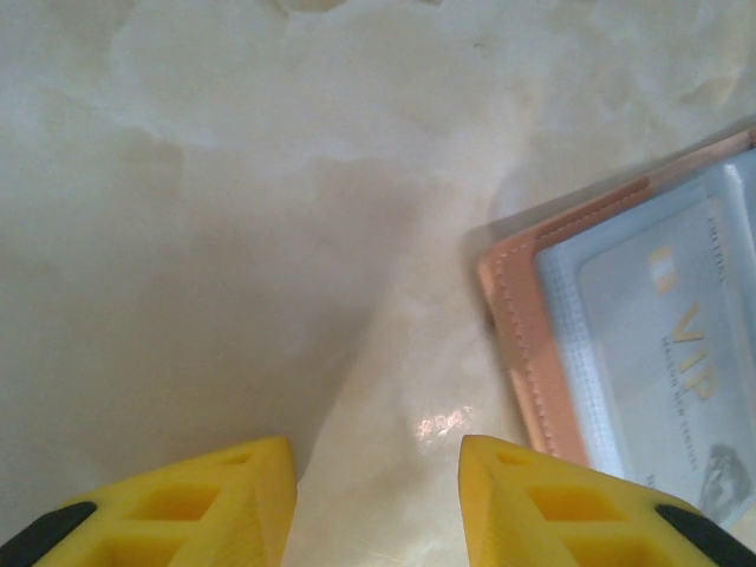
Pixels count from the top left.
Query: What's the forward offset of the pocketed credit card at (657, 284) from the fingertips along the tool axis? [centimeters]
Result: Moving straight along its axis, the tool tip reaches the level of the pocketed credit card at (657, 284) after 3.8 cm.
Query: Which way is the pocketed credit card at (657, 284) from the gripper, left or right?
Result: For alignment with the pocketed credit card at (657, 284), the direction of travel is right.
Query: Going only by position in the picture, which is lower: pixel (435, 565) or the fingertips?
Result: In the picture, pixel (435, 565) appears lower than the fingertips.
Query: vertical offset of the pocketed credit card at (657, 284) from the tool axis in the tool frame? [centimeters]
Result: The up/down move of the end effector in its own frame that lines it up with the pocketed credit card at (657, 284) is 2.1 cm up.
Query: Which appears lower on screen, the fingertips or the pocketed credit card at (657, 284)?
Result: In the shot, the fingertips appear lower than the pocketed credit card at (657, 284).
